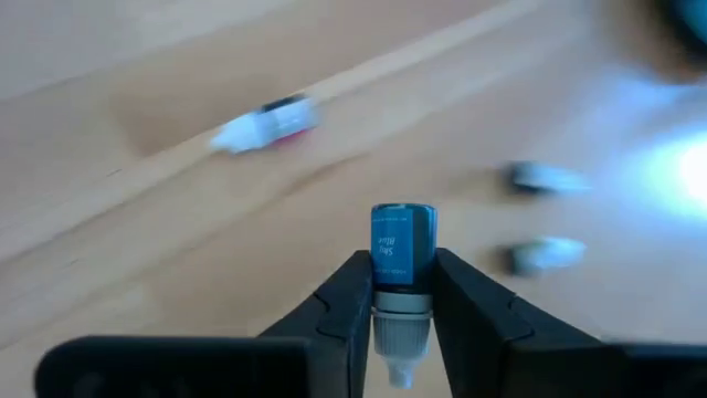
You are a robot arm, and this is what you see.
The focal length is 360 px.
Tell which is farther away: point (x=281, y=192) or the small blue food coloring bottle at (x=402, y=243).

The more distant is point (x=281, y=192).

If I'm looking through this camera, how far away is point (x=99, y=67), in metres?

About 0.170 metres.

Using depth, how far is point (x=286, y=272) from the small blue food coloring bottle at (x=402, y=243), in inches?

Just about 3.9 inches.

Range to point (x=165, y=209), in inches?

6.7 inches, roughly.

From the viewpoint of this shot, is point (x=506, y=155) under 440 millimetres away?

yes

